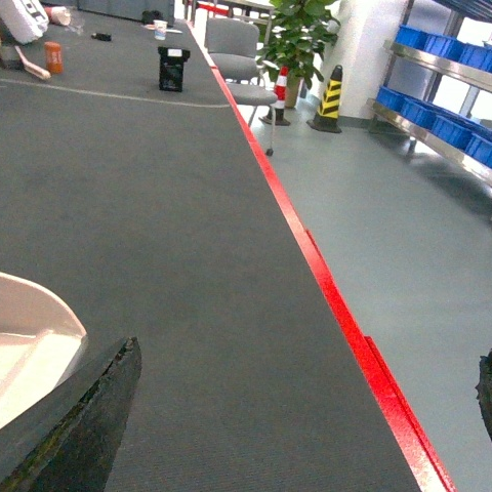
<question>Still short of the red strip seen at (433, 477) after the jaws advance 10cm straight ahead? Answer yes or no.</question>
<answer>yes</answer>
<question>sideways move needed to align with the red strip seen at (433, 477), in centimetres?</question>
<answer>About 14.2cm right, I think.</answer>
